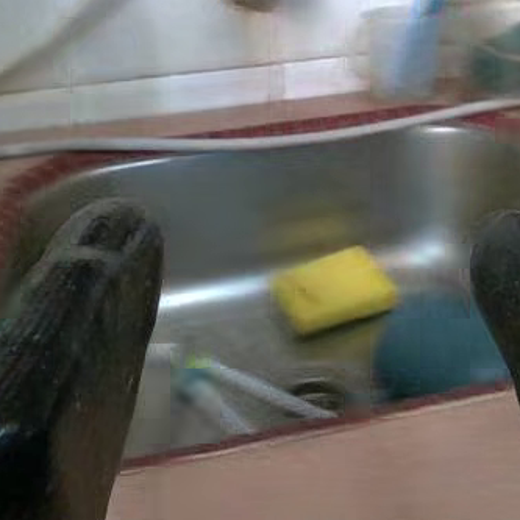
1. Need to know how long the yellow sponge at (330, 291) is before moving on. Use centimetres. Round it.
10 centimetres
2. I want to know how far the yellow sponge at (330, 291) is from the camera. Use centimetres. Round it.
54 centimetres
